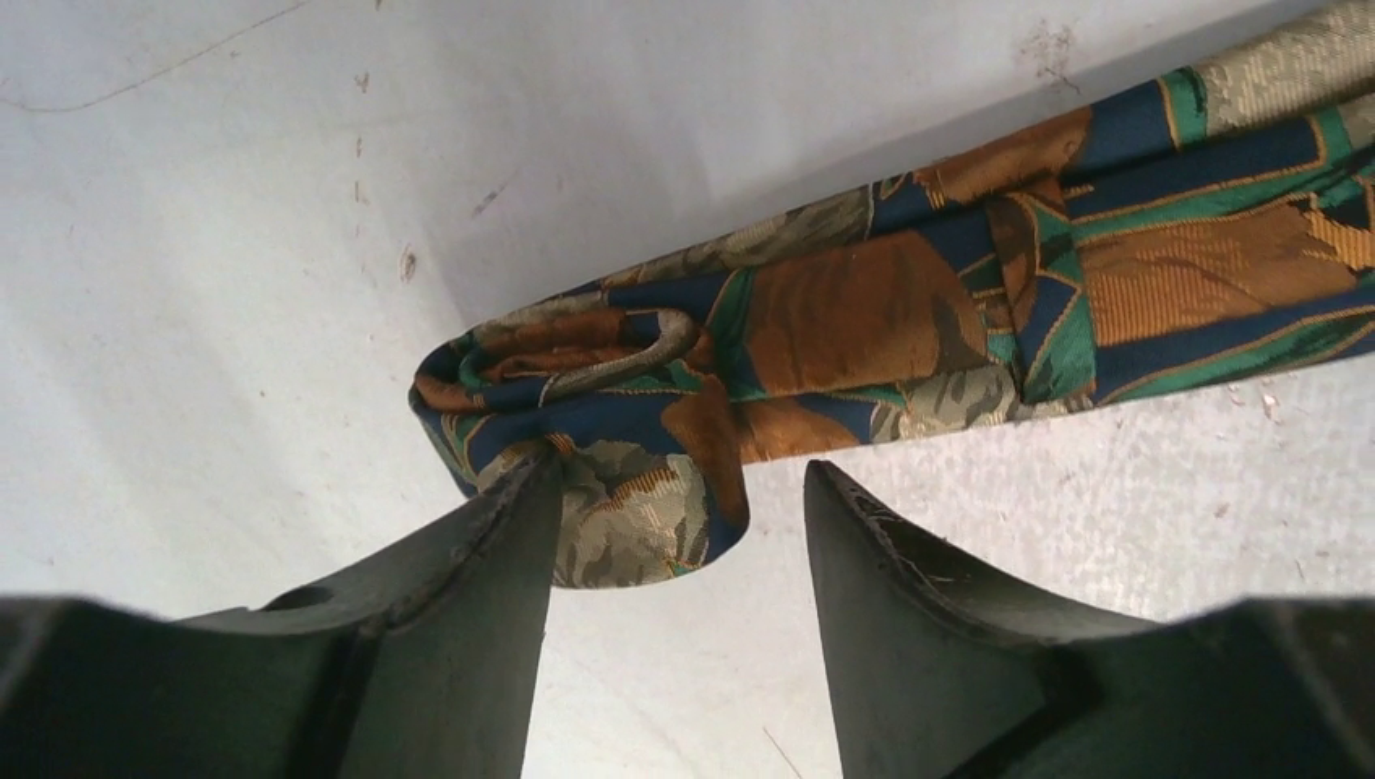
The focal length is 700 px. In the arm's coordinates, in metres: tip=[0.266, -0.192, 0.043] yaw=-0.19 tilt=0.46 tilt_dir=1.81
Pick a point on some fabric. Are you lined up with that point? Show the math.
Fabric: at (1124, 258)
Going straight down, the gripper lands at: (681, 473)
Offset right in the image ≈ 0.081 m
Offset up in the image ≈ 0.047 m
Image right, in the arm's axes = (cos(yaw), sin(yaw)) = (cos(-0.19), sin(-0.19)) = (0.982, -0.189)
Image up, in the arm's axes = (-sin(yaw), cos(yaw)) = (0.189, 0.982)
Move = offset right × image right + offset up × image up = 0.081 × (0.982, -0.189) + 0.047 × (0.189, 0.982) = (0.088, 0.031) m
Goal = tip + move = (0.266, -0.192) + (0.088, 0.031) = (0.354, -0.161) m
Distance to move = √(0.088² + 0.031²) = 0.093 m
Lined up (within 0.02 m)? 0.093 ≥ 0.02, so no
